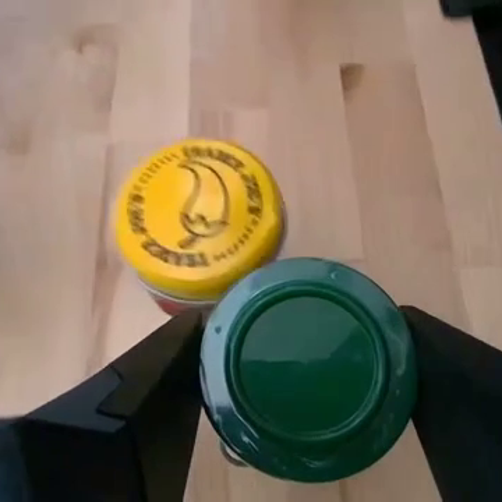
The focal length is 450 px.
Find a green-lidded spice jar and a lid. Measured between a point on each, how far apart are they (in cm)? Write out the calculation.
Green-lidded spice jar: at (308, 366), depth: about 8.9 cm
Lid: at (221, 417), depth: about 8.8 cm
Gap in the image plane: about 2.0 cm
Depth gap = 8.9 - 8.8 = 0.1 cm
Distance = sqrt(gap in the image plane^2 + depth gap^2) = sqrt(2.0^2 + 0.1^2) = 2.0 cm
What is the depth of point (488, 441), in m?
0.068
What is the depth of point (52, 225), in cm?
24.6
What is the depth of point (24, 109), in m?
0.275
